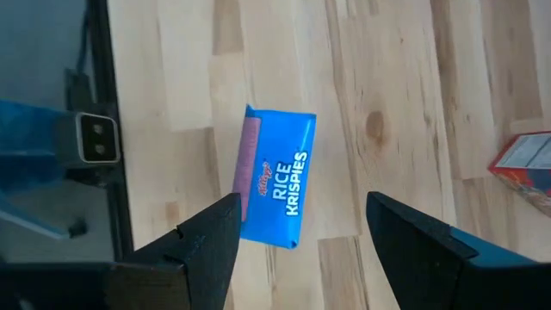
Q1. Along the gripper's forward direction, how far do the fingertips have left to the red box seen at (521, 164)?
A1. 0.111 meters

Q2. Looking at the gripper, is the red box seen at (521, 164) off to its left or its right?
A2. Right

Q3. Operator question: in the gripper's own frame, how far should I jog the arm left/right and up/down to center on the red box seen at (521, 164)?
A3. Right 0.183 meters and down 0.030 meters

